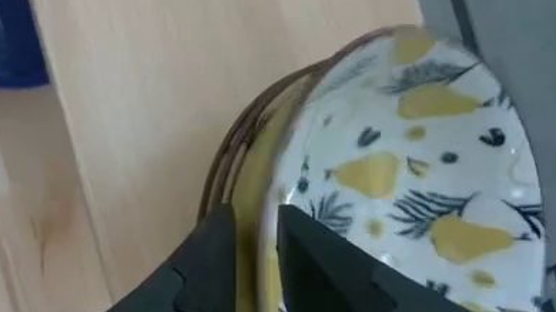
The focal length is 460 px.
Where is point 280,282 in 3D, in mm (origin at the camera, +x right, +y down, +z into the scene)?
(0, 27, 100)

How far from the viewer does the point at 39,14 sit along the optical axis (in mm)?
155

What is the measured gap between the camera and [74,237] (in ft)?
0.948

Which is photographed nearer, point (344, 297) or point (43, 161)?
point (344, 297)

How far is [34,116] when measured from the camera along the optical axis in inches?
11.16

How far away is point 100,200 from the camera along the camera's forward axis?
161mm

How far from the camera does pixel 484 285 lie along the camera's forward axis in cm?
16.8

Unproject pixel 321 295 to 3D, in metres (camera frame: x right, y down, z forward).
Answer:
(0.007, 0.023, 0.078)

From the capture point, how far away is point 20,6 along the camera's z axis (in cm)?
28.1

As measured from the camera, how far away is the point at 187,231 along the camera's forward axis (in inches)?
6.89

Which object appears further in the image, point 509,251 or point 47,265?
point 47,265

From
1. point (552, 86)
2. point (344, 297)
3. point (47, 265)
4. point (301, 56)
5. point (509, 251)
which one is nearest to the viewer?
point (344, 297)

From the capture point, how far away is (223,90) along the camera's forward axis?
188mm

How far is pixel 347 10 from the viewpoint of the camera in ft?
0.741

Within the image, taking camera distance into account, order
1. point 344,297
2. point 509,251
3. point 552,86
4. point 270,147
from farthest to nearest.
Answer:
1. point 552,86
2. point 509,251
3. point 270,147
4. point 344,297

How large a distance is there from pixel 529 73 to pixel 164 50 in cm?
190.4

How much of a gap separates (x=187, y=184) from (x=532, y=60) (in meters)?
1.938

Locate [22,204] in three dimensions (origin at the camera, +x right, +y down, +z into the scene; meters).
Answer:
(-0.161, 0.031, 0.274)

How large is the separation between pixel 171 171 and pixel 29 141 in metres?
0.160

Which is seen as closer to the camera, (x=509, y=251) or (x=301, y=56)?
(x=509, y=251)

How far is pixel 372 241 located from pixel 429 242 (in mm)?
20

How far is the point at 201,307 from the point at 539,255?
141mm

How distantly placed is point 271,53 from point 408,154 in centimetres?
7.3
